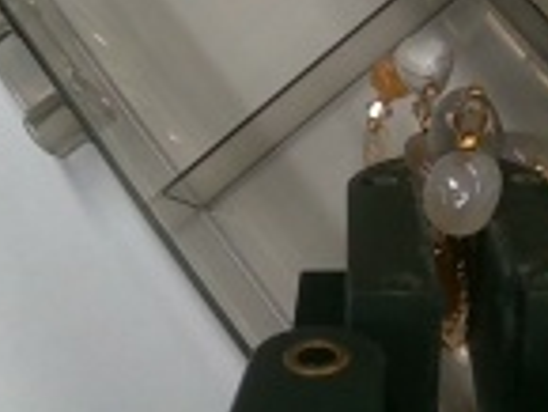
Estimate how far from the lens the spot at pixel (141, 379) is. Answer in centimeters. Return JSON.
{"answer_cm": 14.9}
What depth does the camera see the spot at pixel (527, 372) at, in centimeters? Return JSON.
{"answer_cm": 7.6}
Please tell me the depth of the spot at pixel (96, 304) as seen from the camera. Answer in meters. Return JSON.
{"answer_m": 0.154}
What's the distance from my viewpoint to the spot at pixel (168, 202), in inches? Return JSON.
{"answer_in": 5.7}
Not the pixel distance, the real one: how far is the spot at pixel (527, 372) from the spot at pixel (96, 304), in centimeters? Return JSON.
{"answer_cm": 9.5}
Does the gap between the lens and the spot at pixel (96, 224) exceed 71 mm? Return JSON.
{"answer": true}
